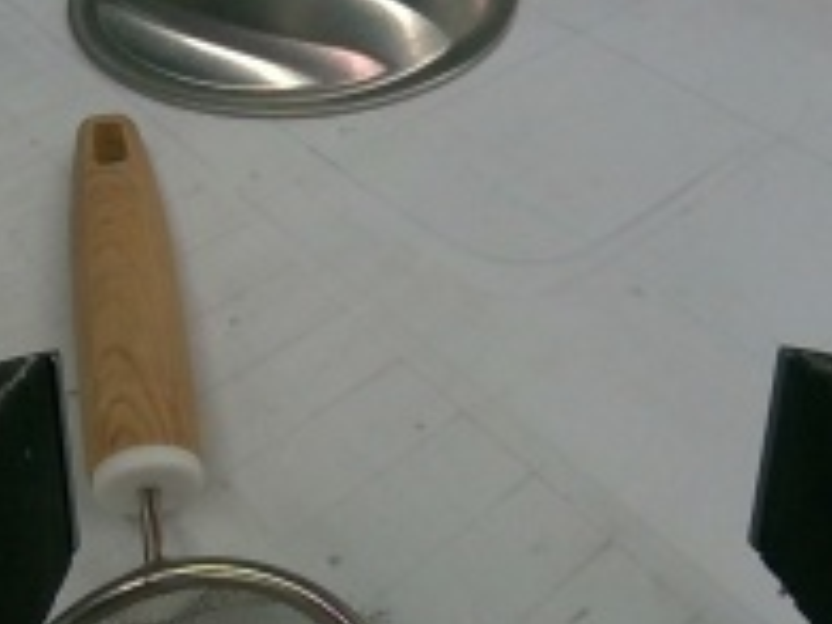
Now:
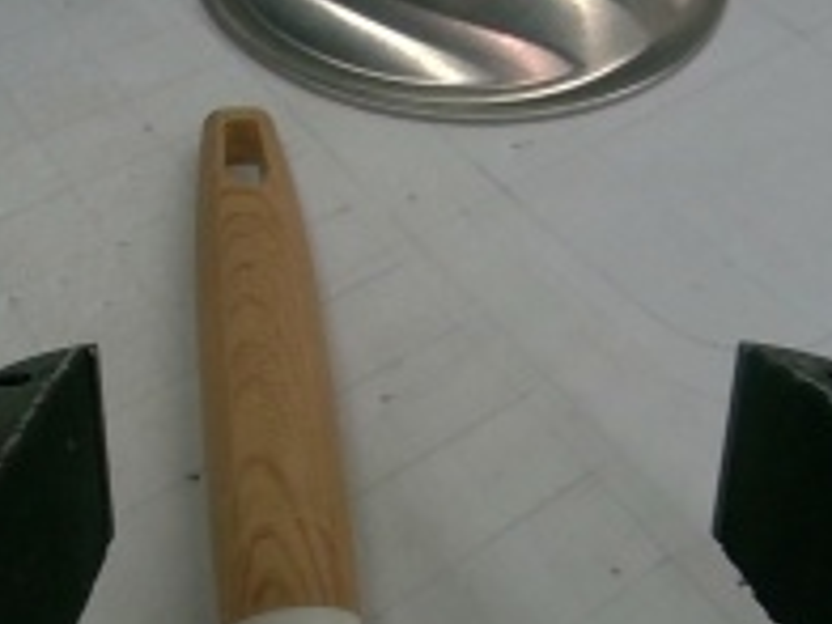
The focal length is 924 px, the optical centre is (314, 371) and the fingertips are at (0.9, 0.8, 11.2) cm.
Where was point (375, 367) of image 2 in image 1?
[223, 299]
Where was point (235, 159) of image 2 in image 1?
[107, 158]
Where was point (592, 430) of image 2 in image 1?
[401, 329]
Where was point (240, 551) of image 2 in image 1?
[99, 414]
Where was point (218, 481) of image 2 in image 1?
[86, 379]
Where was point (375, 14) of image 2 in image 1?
[221, 41]
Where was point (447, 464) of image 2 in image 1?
[282, 363]
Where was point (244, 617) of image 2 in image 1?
[102, 459]
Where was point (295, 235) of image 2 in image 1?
[155, 210]
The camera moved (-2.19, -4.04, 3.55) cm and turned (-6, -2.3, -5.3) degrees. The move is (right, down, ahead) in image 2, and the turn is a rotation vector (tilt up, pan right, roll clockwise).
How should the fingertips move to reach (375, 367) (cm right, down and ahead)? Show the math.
In image 1: (223, 299)
Lens distortion: small
With the camera's turn undone = (223, 299) rotated by (6, 2.3, 5.3) degrees = (271, 194)
Parallax in y = 194 - 367 = -173 px
Pixels from centre = 194 - 371 = -177 px
Depth = (focal length * move down - pixels from centre * move ahead) / parallax = (924 * (-4.04) - (-177) * 3.55) / (-173) = (-3732.96 - (-628.35)) / (-173) = -3104.61 / (-173) = 17.9 cm
Right of the camera = (x - centre x) * depth / focal length = (375 - 314) * 17.9 / 924 = 1.2 cm
Down from the camera = (y - centre y) * depth / focal length = (367 - 371) * 17.9 / 924 = -0.1 cm
From the fingertips = (right, down, depth) - fingertips = (1.2, -0.1, 17.9) - (0.9, 0.8, 11.2) = (0.3, -0.9, 6.7) cm
Between the fingers? no
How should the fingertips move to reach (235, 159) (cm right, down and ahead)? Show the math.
In image 1: (107, 158)
Lens distortion: small
With the camera's turn undone = (107, 158) rotated by (6, 2.3, 5.3) degrees = (165, 38)
Parallax in y = 38 - 159 = -121 px
Pixels from centre = 38 - 371 = -333 px
Depth = (focal length * move down - pixels from centre * move ahead) / parallax = (924 * (-4.04) - (-333) * 3.55) / (-121) = (-3732.96 - (-1182.15)) / (-121) = -2550.81 / (-121) = 21.1 cm
Right of the camera = (x - centre x) * depth / focal length = (235 - 314) * 21.1 / 924 = -1.8 cm
Down from the camera = (y - centre y) * depth / focal length = (159 - 371) * 21.1 / 924 = -4.8 cm
From the fingertips = (right, down, depth) - fingertips = (-1.8, -4.8, 21.1) - (0.9, 0.8, 11.2) = (-2.7, -5.6, 9.9) cm
Between the fingers? no
